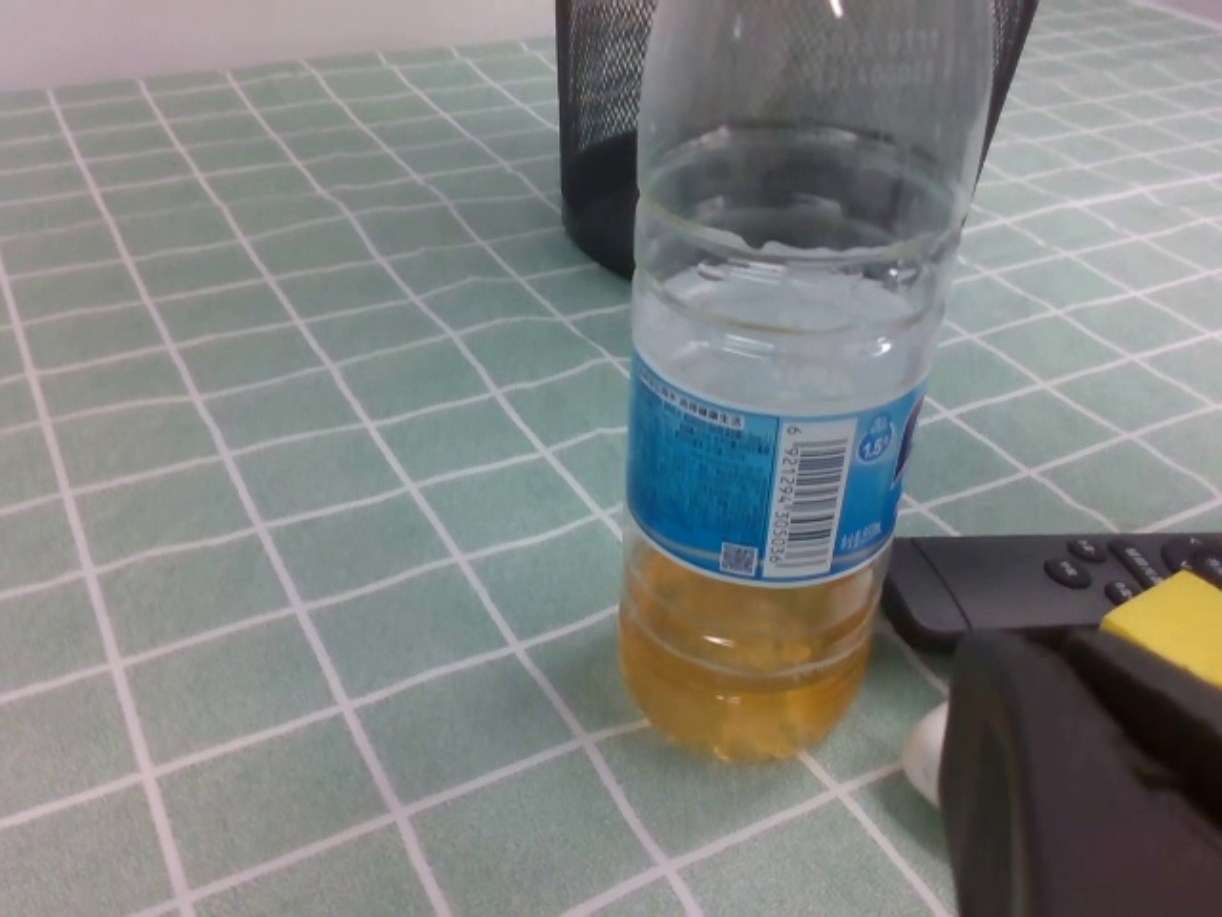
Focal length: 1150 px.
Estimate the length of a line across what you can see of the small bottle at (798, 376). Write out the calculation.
True span ≈ 5.7 cm
Edges: (633, 370), (923, 382)
Span in the image = √((923 − 633)² + (382 − 370)²) = 290 px
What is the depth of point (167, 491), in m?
0.36
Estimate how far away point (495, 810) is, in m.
0.27
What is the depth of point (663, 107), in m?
0.21
